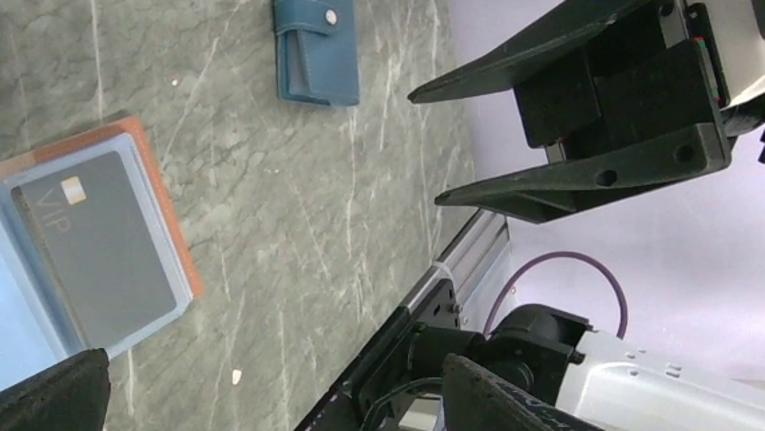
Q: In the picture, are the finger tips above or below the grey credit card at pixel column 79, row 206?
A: below
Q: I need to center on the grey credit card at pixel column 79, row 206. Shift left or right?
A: left
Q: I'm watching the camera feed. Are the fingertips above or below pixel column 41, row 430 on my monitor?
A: above
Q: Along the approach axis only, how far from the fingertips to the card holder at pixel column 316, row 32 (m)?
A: 0.295
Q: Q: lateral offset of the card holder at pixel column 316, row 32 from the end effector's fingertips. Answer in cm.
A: right: 1.6
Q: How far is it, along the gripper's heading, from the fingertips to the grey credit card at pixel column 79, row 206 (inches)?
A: 4.6
